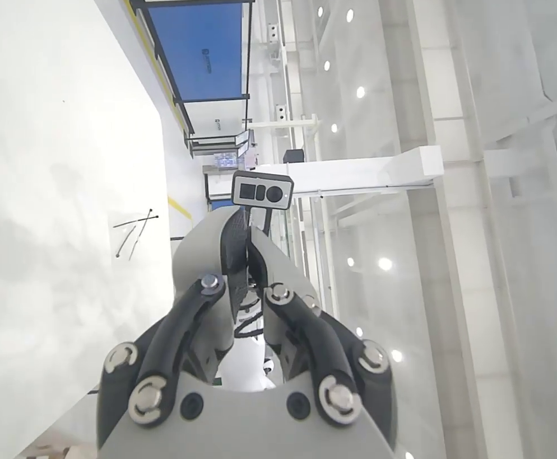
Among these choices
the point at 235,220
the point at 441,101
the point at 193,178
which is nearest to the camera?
the point at 235,220

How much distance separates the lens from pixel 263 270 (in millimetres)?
106

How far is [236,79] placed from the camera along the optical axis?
2905 millimetres

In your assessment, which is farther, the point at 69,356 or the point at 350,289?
the point at 350,289

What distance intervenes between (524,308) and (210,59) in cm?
380.3

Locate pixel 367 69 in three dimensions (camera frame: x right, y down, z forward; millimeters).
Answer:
(1214, -2217, 3645)

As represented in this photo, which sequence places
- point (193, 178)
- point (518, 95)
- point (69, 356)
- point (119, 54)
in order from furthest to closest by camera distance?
1. point (193, 178)
2. point (518, 95)
3. point (119, 54)
4. point (69, 356)

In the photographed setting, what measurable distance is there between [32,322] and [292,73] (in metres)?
5.462

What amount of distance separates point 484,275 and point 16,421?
130.79 inches

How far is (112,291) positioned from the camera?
37.9 cm

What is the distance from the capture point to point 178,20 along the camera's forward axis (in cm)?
201.2

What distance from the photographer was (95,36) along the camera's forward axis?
35.1cm

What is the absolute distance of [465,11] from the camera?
2.665 metres

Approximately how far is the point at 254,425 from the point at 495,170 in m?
3.379

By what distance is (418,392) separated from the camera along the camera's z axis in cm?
345.5

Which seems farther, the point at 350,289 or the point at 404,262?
the point at 350,289

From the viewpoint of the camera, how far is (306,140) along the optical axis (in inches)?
196.85

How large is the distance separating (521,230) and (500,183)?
46.6 cm

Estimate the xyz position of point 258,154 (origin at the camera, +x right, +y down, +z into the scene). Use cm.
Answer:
(-36.4, -136.9, 462.0)

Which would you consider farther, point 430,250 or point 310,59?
point 310,59

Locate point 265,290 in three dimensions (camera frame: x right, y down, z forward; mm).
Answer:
(-5, 22, 92)

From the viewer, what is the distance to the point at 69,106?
28.7cm

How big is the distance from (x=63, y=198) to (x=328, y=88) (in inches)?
201.59
